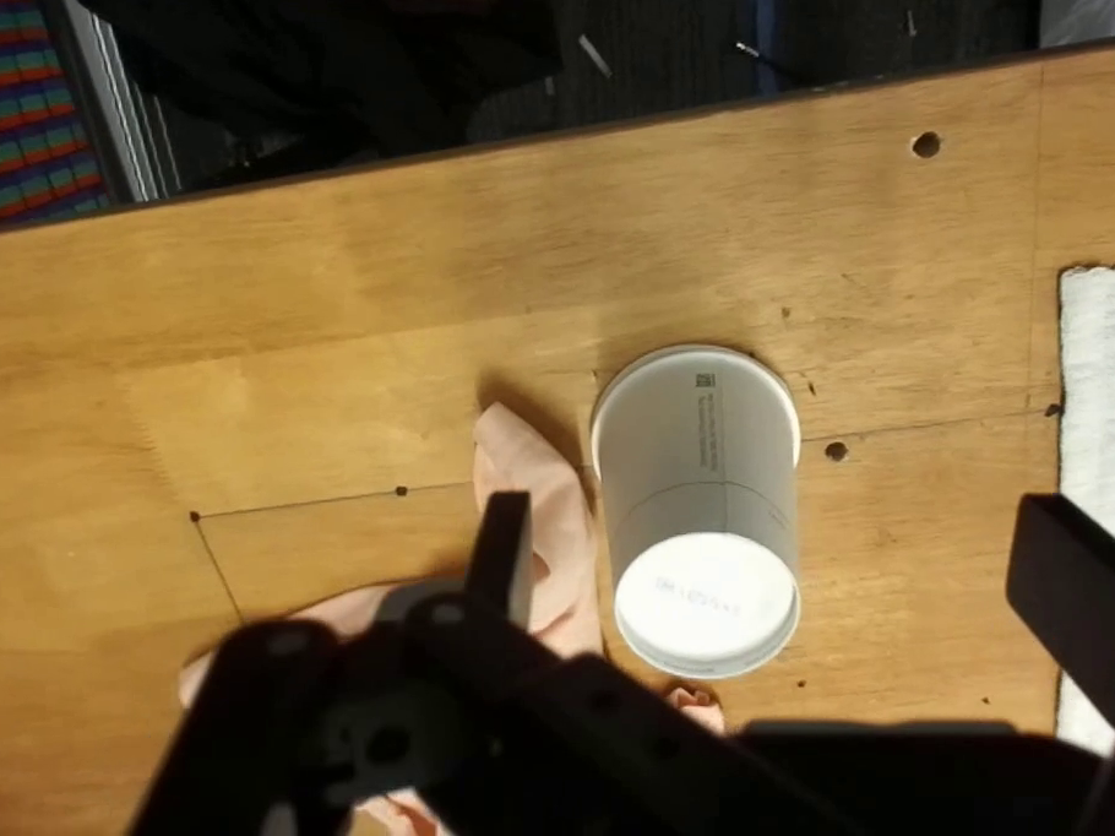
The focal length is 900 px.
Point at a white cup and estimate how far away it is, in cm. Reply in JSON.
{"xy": [696, 435], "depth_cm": 32.2}
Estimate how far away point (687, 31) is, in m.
1.106
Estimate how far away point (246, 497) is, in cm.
42.3
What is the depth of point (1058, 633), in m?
0.145
